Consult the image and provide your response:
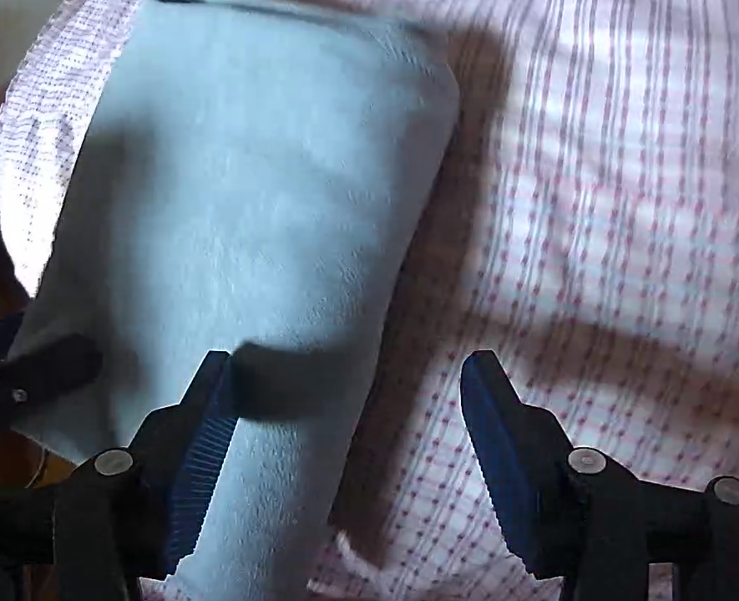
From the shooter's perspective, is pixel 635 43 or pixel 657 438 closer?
pixel 657 438

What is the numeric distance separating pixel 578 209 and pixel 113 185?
14.8 cm

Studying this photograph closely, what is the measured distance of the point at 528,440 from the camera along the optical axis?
8.3cm

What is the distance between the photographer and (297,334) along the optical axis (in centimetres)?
12.4

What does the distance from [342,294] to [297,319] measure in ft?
0.041

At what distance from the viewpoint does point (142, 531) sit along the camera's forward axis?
6.6 centimetres

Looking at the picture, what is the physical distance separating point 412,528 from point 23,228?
367 millimetres

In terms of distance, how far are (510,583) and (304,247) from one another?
0.323ft

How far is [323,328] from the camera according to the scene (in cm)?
12.4

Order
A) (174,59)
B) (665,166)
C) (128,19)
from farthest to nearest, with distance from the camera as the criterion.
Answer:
(128,19), (174,59), (665,166)

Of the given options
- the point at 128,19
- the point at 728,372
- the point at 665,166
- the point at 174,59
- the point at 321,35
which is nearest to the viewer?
the point at 728,372

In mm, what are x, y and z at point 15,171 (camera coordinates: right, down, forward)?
(-292, -96, 339)

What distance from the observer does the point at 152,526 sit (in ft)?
0.221

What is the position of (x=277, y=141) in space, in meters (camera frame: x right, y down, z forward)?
(-0.025, -0.043, 0.133)

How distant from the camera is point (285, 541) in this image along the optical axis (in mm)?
123

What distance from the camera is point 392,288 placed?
5.16 inches

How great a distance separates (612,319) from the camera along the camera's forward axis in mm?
107

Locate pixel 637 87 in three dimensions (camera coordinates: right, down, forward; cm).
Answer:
(7.5, -5.5, 11.8)

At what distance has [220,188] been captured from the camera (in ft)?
0.459

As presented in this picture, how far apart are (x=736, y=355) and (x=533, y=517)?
0.192 feet

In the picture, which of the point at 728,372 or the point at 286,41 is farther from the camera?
the point at 286,41

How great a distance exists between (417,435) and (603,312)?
0.055 m

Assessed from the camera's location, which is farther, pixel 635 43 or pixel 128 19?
pixel 128 19
